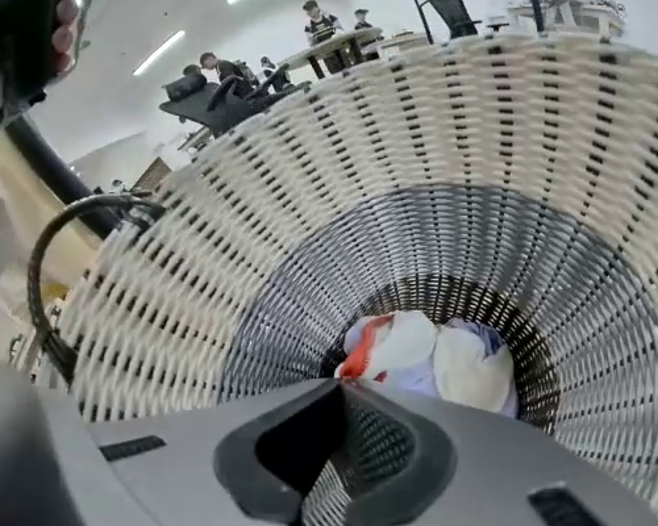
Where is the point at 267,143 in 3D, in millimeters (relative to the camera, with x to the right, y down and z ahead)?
(-57, -111, 171)

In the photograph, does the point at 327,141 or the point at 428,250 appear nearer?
the point at 327,141

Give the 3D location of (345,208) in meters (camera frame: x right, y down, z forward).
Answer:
(0.019, -0.065, 0.235)

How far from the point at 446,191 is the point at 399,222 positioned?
0.237ft

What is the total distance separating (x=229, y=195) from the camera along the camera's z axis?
171mm

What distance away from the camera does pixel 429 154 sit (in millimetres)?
181

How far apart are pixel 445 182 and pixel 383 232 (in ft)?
0.326

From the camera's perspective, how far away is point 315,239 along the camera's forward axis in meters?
0.237

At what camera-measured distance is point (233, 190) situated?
0.563 feet

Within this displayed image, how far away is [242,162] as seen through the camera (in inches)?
6.57

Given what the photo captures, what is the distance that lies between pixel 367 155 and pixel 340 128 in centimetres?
4.2

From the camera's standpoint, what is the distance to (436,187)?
0.667 ft

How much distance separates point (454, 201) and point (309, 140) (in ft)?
0.562

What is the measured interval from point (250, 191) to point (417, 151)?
173 millimetres

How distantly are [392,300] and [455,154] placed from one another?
235 millimetres

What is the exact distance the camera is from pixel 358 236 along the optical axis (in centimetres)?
25.7

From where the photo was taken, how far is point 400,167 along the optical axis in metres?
0.206

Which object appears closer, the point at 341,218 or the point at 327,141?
the point at 327,141

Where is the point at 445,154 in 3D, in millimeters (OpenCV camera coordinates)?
(115, -113, 172)

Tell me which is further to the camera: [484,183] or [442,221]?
[442,221]

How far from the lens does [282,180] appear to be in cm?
19.3
